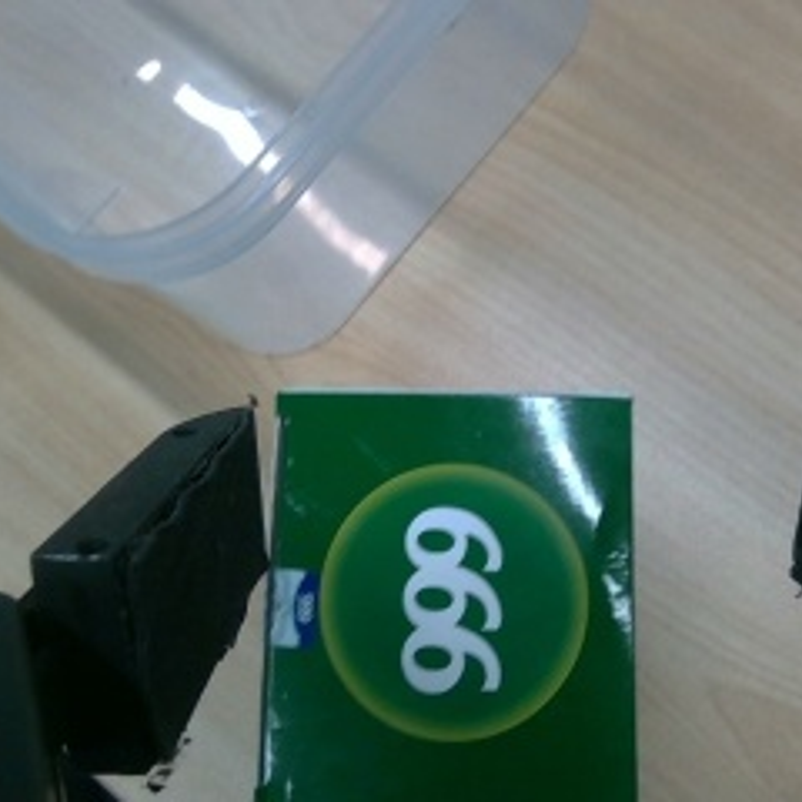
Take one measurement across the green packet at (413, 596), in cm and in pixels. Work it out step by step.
Real size ≈ 7.1 cm
Edge pixels: (272, 596), (629, 596)
Size in pixels = 629 - 272 = 357 px
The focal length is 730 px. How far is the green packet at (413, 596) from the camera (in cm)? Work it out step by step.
Distance = focal length * real size / size in pixels = 730 * 7.1 / 357 = 14.5 cm
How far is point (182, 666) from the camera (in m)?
0.074
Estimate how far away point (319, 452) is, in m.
0.150
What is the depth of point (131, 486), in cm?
7.6
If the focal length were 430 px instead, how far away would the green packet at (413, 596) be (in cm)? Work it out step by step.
Distance = focal length * real size / size in pixels = 430 * 7.1 / 357 = 8.6 cm
